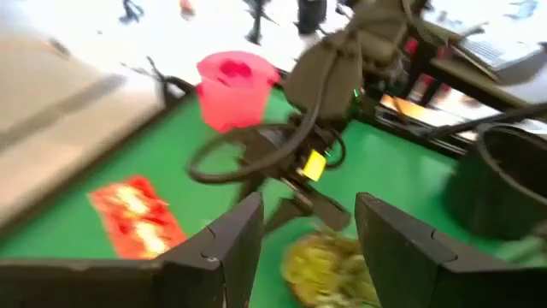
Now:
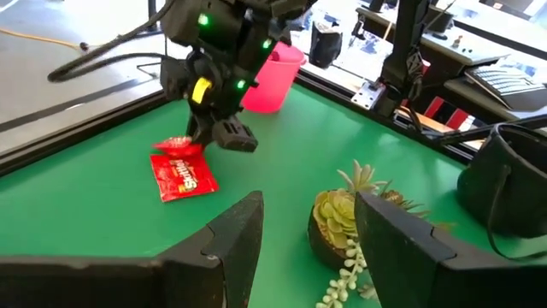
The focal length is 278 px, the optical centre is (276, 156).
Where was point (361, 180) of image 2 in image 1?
hidden
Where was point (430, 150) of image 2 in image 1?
[416, 146]
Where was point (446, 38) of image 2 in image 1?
[432, 10]
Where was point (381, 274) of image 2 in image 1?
on the gripper
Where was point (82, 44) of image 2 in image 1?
[52, 40]
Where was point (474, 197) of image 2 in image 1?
[458, 203]
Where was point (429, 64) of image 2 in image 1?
[415, 41]
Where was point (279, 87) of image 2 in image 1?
[252, 106]
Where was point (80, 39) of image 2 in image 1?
[51, 36]
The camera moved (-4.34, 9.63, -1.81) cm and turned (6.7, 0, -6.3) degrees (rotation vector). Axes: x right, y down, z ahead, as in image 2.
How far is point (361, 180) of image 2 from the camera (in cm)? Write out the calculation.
In image 1: hidden, so can't triangulate
Depth ≈ 33.6 cm
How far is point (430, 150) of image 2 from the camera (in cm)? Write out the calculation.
In image 1: (416, 146)
Lens distortion: small
Without the rotation = (416, 146) rotated by (-6.7, 0, 6.3) degrees = (415, 194)
Shift in y = 194 - 150 = 44 px
Pixels from centre = 194 - 156 = 38 px
Depth = (focal length * move down - pixels from centre * move ahead) / shift = (278 * 9.63 - 38 * (-1.81)) / 44 = (2677.14 - (-68.78)) / 44 = 2745.92 / 44 = 62.4 cm
